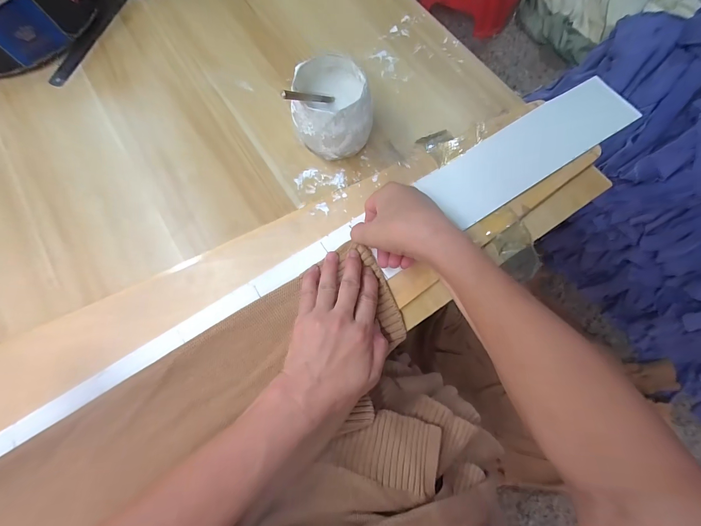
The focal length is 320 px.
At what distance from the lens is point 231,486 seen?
23.0 cm

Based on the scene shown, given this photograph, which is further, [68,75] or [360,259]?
[68,75]

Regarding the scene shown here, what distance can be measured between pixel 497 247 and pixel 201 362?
0.327 m

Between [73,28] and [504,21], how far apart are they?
146.4 centimetres

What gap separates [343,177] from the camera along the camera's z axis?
38.8 cm

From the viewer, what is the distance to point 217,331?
0.319 m

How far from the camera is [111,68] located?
458mm

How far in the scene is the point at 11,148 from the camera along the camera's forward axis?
42.2 centimetres

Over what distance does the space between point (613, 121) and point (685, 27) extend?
607 mm

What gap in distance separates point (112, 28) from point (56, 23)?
65 mm

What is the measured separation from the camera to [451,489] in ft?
1.146

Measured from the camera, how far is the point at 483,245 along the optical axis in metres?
0.349

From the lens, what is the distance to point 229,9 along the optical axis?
1.564 feet

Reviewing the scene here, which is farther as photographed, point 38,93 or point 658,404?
point 658,404

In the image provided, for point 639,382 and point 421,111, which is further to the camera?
point 639,382

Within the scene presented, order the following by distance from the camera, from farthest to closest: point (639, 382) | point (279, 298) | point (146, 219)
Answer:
point (639, 382) → point (146, 219) → point (279, 298)

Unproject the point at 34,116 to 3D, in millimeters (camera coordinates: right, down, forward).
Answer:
(-430, -200, 438)

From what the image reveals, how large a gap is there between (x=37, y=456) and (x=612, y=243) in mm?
1199

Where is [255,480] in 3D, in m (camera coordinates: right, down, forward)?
(-0.070, 0.160, 0.238)

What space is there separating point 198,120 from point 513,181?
402mm

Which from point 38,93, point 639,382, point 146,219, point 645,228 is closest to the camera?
point 146,219

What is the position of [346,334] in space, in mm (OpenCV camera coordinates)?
(-4, 64, 286)

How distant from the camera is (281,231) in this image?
1.222ft
